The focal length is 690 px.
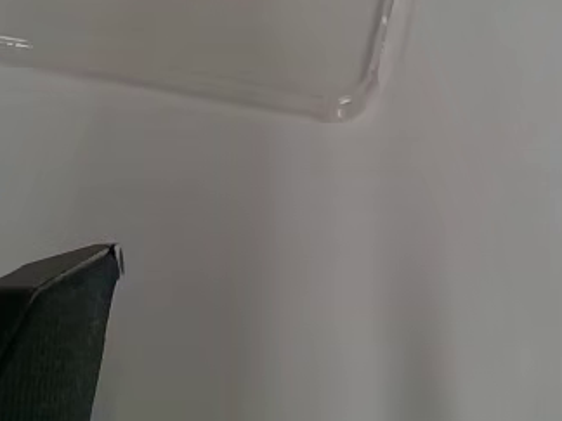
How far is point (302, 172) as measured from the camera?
218 mm

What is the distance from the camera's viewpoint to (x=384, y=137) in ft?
0.732

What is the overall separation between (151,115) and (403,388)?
0.116 meters

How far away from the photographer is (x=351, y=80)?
0.760ft

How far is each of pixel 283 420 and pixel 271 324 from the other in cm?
2.7

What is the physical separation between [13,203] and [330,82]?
0.108 m

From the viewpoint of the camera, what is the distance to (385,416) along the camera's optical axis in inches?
7.34

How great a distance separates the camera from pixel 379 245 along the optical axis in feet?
0.682

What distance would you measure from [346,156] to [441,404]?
3.21 inches

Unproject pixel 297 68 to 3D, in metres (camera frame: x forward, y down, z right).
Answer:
(0.232, -0.048, 0.006)

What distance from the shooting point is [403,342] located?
0.195 metres

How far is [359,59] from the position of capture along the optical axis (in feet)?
0.770

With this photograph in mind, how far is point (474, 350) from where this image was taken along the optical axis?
0.193 m

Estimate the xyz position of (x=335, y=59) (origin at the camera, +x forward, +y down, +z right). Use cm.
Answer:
(23.4, -5.2, 1.9)

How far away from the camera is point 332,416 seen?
186 millimetres

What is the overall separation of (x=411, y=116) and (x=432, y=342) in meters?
0.076

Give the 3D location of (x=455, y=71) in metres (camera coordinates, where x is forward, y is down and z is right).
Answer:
(0.233, -0.048, 0.060)

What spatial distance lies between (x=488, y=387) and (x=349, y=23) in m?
0.131
